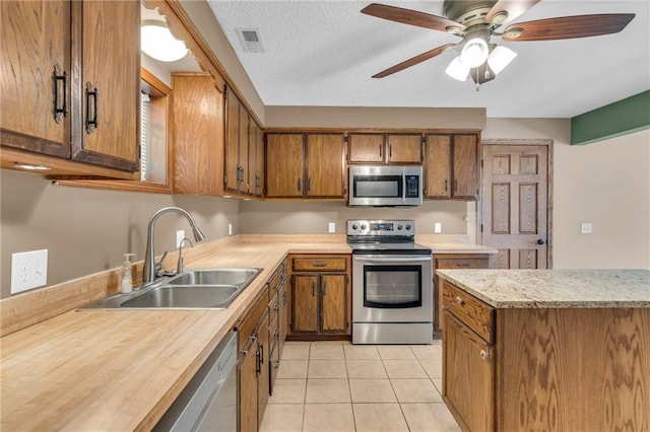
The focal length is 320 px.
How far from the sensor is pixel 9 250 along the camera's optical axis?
1.01 meters

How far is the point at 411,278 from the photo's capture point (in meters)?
3.15

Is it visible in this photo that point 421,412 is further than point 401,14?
Yes

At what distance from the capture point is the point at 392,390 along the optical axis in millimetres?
2338

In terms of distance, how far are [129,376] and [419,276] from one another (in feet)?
9.12

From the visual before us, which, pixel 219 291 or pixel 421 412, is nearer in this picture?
pixel 219 291

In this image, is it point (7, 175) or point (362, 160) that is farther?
point (362, 160)

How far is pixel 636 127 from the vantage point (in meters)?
3.31

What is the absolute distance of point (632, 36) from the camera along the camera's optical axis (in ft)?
7.29

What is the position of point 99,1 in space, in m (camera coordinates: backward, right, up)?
(-0.90, -0.64, 0.61)

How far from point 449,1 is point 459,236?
105 inches

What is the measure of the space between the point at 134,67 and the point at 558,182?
4.67 meters

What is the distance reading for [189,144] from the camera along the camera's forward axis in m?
2.14

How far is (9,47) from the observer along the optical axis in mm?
638

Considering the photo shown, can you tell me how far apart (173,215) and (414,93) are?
255cm

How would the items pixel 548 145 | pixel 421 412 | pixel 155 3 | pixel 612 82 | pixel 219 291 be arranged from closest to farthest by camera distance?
pixel 155 3 → pixel 219 291 → pixel 421 412 → pixel 612 82 → pixel 548 145

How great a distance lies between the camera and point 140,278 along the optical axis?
1.68 m

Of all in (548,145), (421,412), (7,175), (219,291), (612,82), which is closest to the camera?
(7,175)

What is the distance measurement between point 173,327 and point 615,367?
6.12 ft

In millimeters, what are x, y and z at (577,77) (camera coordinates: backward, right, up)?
(-2881, 2292, 1259)

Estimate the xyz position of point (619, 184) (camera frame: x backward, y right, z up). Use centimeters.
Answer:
(-402, 373, 41)

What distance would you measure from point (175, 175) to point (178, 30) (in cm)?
91

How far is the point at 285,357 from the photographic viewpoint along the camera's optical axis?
9.39 feet
